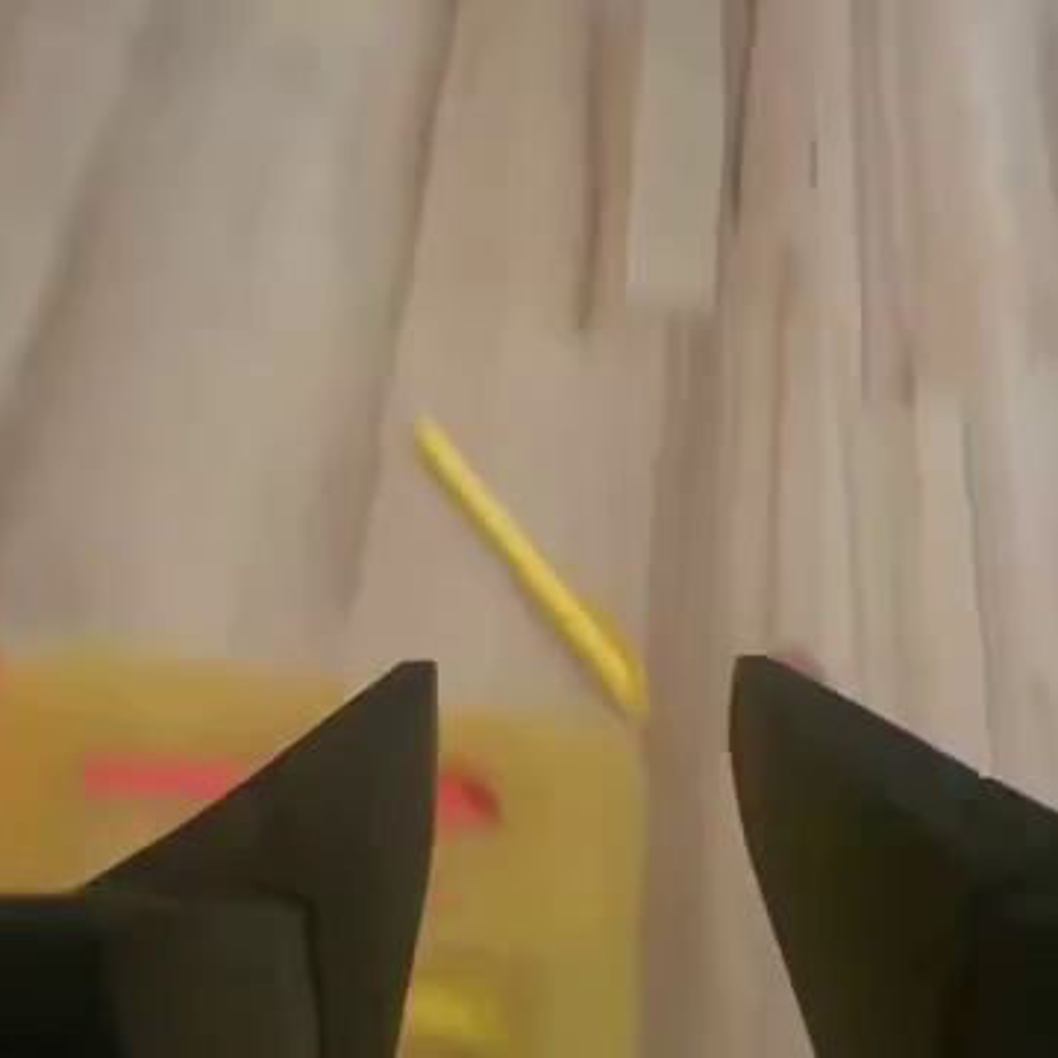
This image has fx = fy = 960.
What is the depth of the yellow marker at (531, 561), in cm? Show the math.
Actual size ~ 13.9 cm
Edge pixels: (418, 421), (646, 705)
Apparent size = sqrt((646 - 418)**2 + (705 - 421)**2) = 364 px
Distance from the camera = focal length * actual size / apparent size = 960 * 13.9 / 364 = 36.7 cm
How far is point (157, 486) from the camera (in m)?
0.35
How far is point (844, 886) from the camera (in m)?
0.08
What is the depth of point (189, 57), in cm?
42.4
